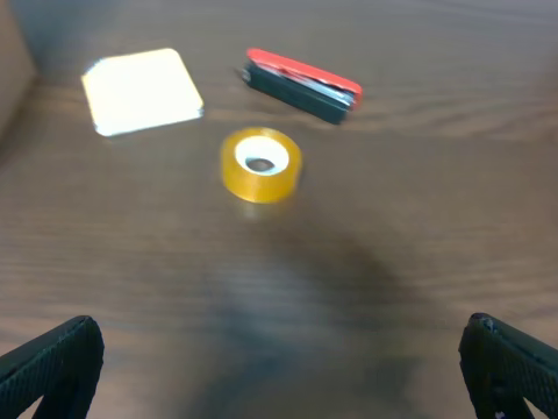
Distance, please: fingertips to the yellow tape roll. Report lengths in inches. Round it. Format: JSON -> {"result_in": 8}
